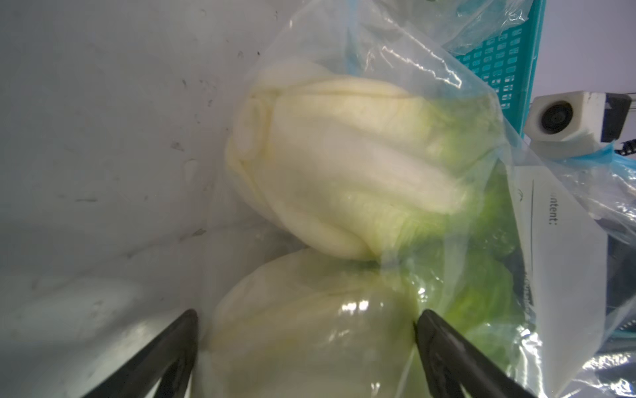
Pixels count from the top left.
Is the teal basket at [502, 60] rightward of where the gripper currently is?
Yes.

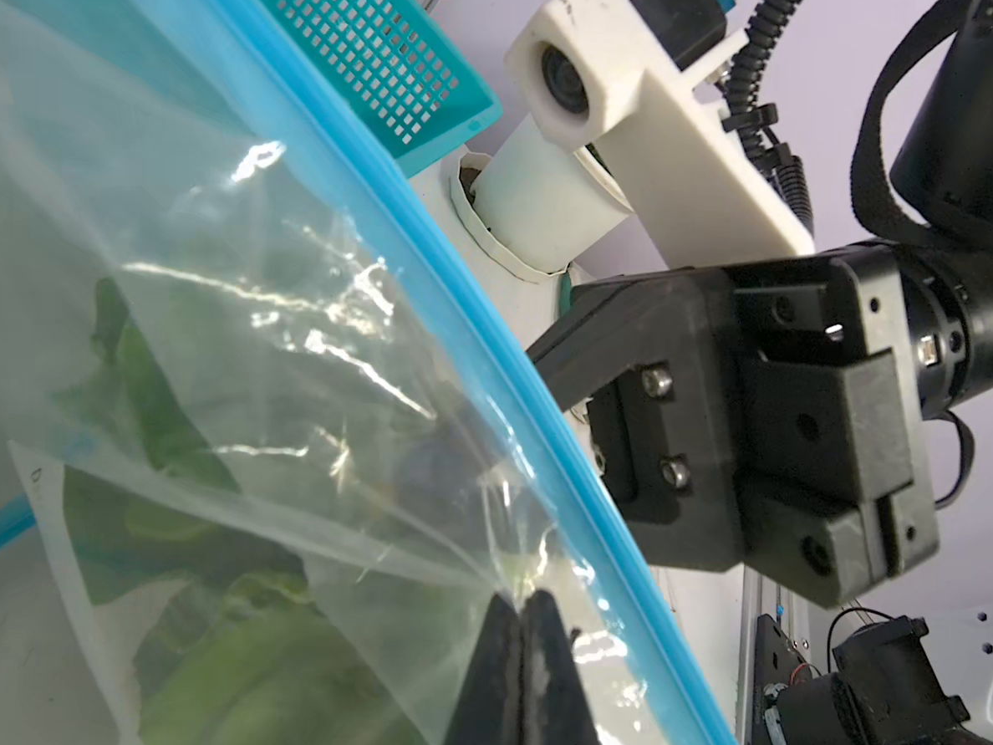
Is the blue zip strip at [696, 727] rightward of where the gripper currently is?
Yes.

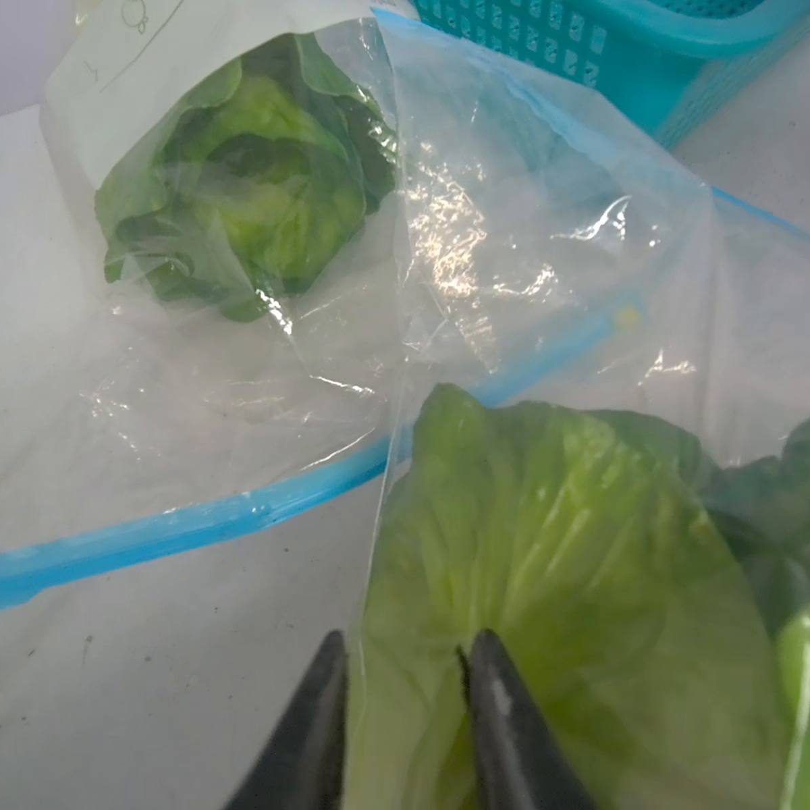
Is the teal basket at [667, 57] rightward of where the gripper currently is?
Yes.

